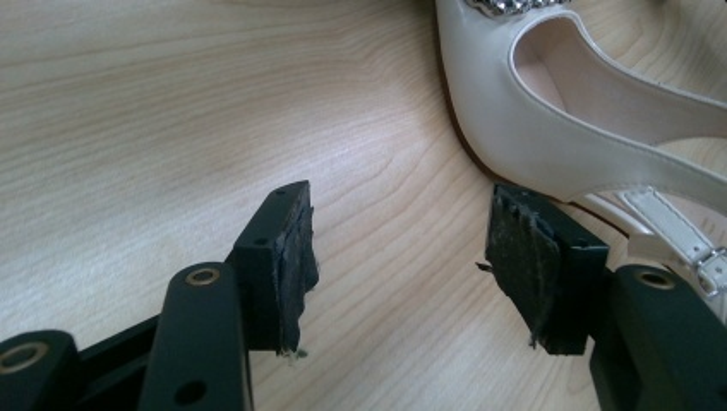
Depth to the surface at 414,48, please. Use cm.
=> Around 19.2 centimeters.
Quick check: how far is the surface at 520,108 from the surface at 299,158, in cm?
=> Around 9.3 centimeters.
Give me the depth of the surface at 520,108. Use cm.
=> Around 15.4 centimeters.
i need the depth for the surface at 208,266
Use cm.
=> Around 7.4 centimeters.
